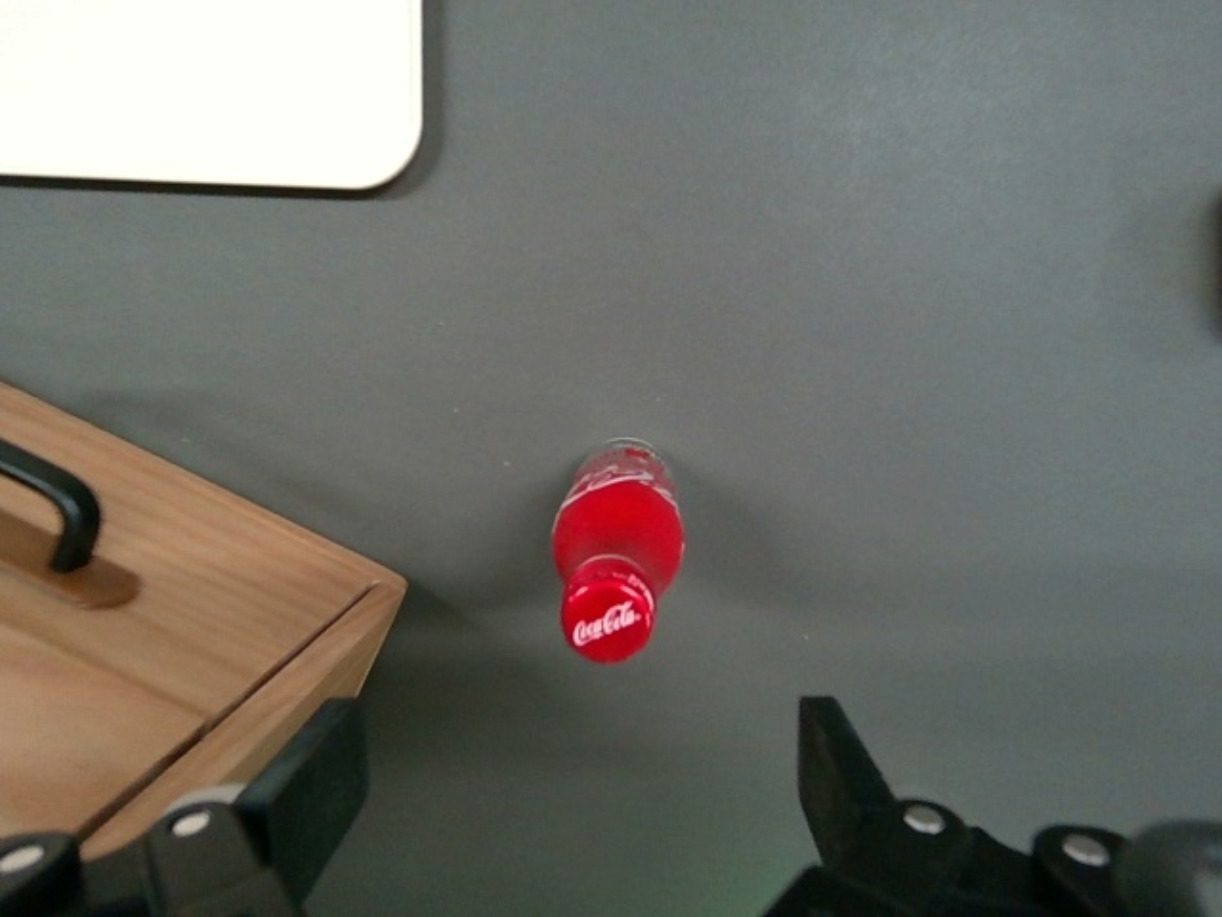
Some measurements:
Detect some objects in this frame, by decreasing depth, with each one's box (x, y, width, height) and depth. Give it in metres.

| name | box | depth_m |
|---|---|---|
| white board | [0, 0, 422, 189] | 0.358 |
| wooden box | [0, 386, 407, 470] | 0.277 |
| red coca-cola bottle | [552, 439, 132, 224] | 0.254 |

